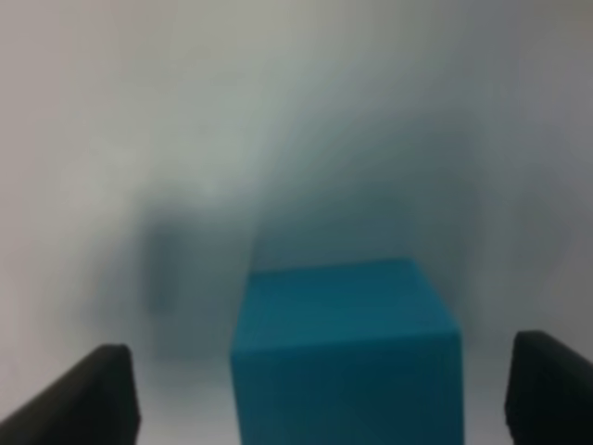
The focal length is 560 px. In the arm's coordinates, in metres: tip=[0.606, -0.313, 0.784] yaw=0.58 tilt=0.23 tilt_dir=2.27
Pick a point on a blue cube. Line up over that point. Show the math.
Blue cube: at (345, 352)
Spot straight below the gripper: (310, 363)
Error right in the image: about 0.006 m
Error up in the image: about 0.011 m
Image right, in the arm's axes = (cos(yaw), sin(yaw)) = (cos(0.58), sin(0.58)) = (0.836, 0.548)
Image up, in the arm's axes = (-sin(yaw), cos(yaw)) = (-0.548, 0.836)
Move = error right * image right + error up * image up = 0.006 * (0.836, 0.548) + 0.011 * (-0.548, 0.836) = (-0.001, 0.012) m
Goal = tip + move = (0.606, -0.313) + (-0.001, 0.012) = (0.605, -0.301) m
Distance to move = sqrt((-0.001)^2 + 0.012^2) = 0.012 m
Already lined up (within 0.02 m)? 0.012 < 0.02, so yes
